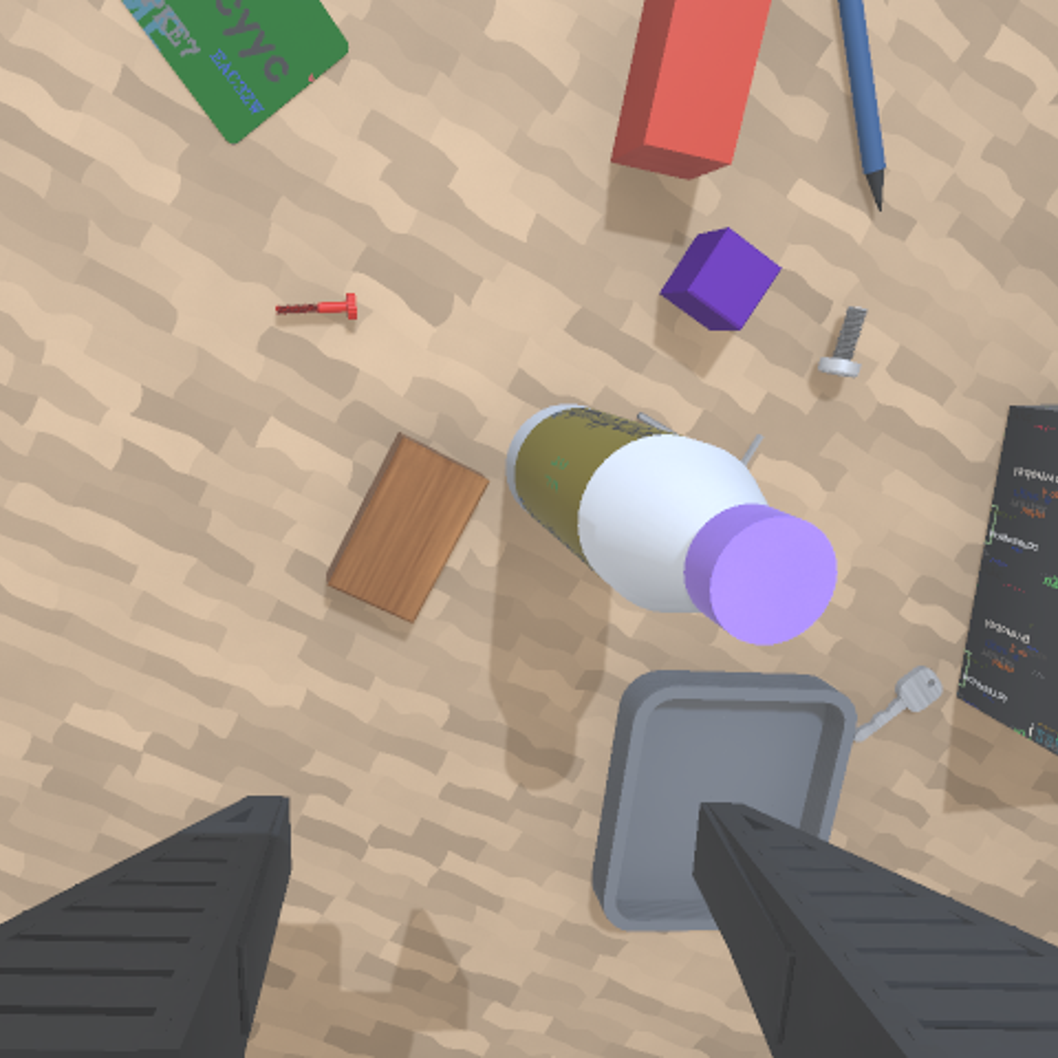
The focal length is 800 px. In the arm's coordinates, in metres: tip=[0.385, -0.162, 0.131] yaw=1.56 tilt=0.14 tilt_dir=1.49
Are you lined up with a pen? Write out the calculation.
Pen: pixel (862, 93)
Going straight down, the gripper lands at: (379, 512)
Error right in the image ≈ 0.182 m
Error up in the image ≈ 0.154 m
Image right, in the arm's axes = (cos(yaw), sin(yaw)) = (cos(1.56), sin(1.56)) = (0.011, 1.000)
Image up, in the arm's axes = (-sin(yaw), cos(yaw)) = (-1.000, 0.011)
Move = error right × image right + error up × image up = 0.182 × (0.011, 1.000) + 0.154 × (-1.000, 0.011) = (-0.152, 0.184) m
New position = tip + move = (0.385, -0.162) + (-0.152, 0.184) = (0.233, 0.022) m
Length of the move = √((-0.152)² + 0.184²) = 0.239 m
Lined up (within 0.02 m)? 0.239 ≥ 0.02, so no
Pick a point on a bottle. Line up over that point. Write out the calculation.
Bottle: pixel (671, 523)
Going straight down, the gripper lands at: (379, 512)
Error right in the image ≈ 0.064 m
Error up in the image ≈ 0.022 m
Image right, in the arm's axes = (cos(yaw), sin(yaw)) = (cos(1.56), sin(1.56)) = (0.011, 1.000)
Image up, in the arm's axes = (-sin(yaw), cos(yaw)) = (-1.000, 0.011)
Move = error right × image right + error up × image up = 0.064 × (0.011, 1.000) + 0.022 × (-1.000, 0.011) = (-0.021, 0.064) m
New position = tip + move = (0.385, -0.162) + (-0.021, 0.064) = (0.364, -0.098) m
Length of the move = √((-0.021)² + 0.064²) = 0.067 m
Lined up already (within 0.02 m)? 0.067 ≥ 0.02, so no
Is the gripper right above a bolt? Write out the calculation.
Bolt: pixel (325, 307)
Going straight down, the gripper lands at: (379, 512)
Error right in the image ≈ -0.019 m
Error up in the image ≈ 0.075 m
Image right, in the arm's axes = (cos(yaw), sin(yaw)) = (cos(1.56), sin(1.56)) = (0.011, 1.000)
Image up, in the arm's axes = (-sin(yaw), cos(yaw)) = (-1.000, 0.011)
Move = error right × image right + error up × image up = -0.019 × (0.011, 1.000) + 0.075 × (-1.000, 0.011) = (-0.075, -0.018) m
New position = tip + move = (0.385, -0.162) + (-0.075, -0.018) = (0.310, -0.180) m
Length of the move = √((-0.075)² + (-0.018)²) = 0.077 m
Lined up (within 0.02 m)? 0.077 ≥ 0.02, so no
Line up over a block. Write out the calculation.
Block: pixel (406, 527)
Going straight down, the gripper lands at: (379, 512)
Error right in the image ≈ 0.010 m
Error up in the image ≈ -0.006 m
Image right, in the arm's axes = (cos(yaw), sin(yaw)) = (cos(1.56), sin(1.56)) = (0.011, 1.000)
Image up, in the arm's axes = (-sin(yaw), cos(yaw)) = (-1.000, 0.011)
Move = error right × image right + error up × image up = 0.010 × (0.011, 1.000) + (-0.006) × (-1.000, 0.011) = (0.006, 0.010) m
New position = tip + move = (0.385, -0.162) + (0.006, 0.010) = (0.391, -0.152) m
Length of the move = √(0.006² + 0.010²) = 0.012 m
Lined up already (within 0.02 m)? 0.012 < 0.02, so yes
